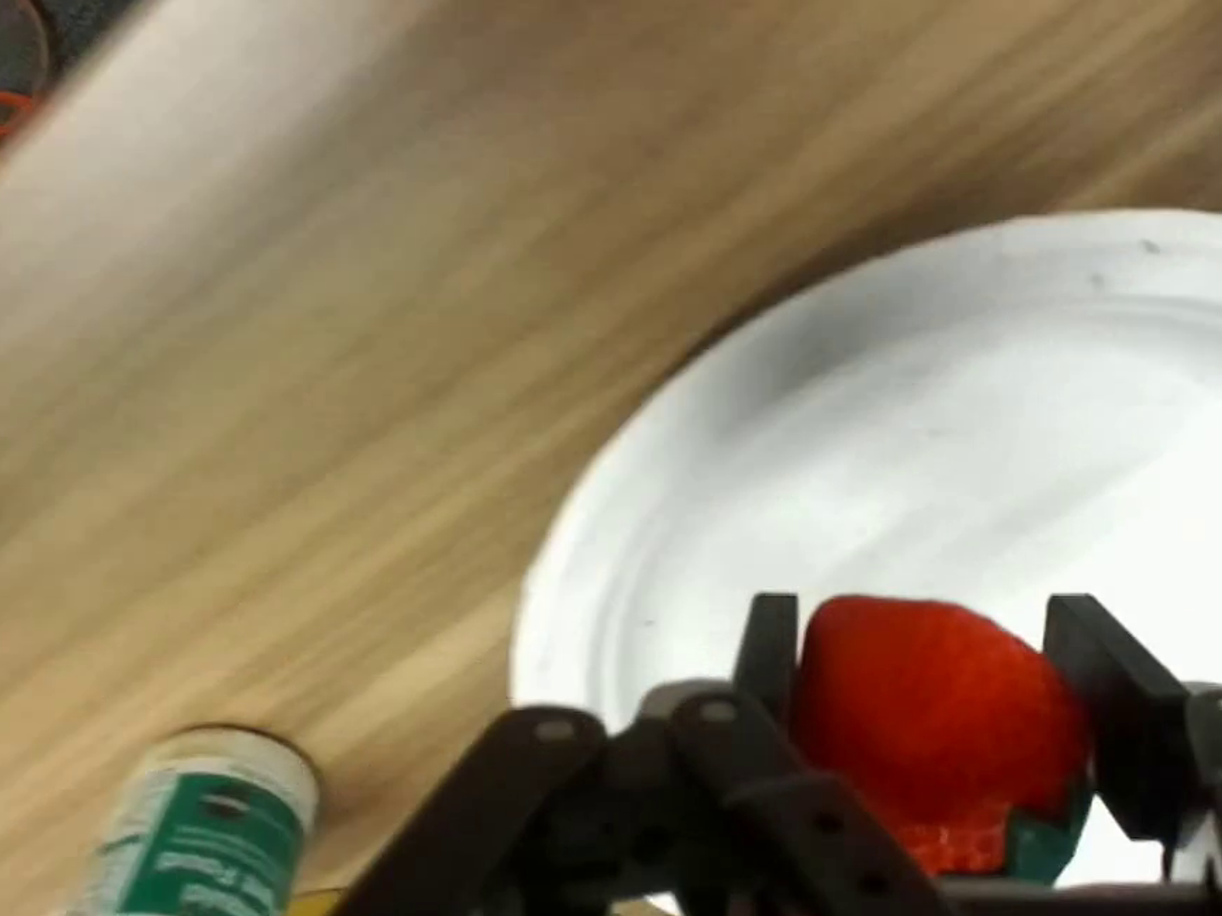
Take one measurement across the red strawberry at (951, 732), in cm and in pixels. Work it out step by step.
True span ≈ 4.5 cm
Opposite edges: (819, 608), (1043, 818)
Apparent span = √((1043 - 819)² + (818 - 608)²) = 307 px
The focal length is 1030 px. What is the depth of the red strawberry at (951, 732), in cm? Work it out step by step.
Depth = focal length × true span / apparent span = 1030 × 4.5 / 307 = 15.1 cm
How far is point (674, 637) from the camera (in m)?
0.241
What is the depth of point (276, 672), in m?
0.236
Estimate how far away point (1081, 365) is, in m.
0.203
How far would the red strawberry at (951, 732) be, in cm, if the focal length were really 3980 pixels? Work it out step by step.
Depth = focal length × true span / apparent span = 3980 × 4.5 / 307 = 58.3 cm
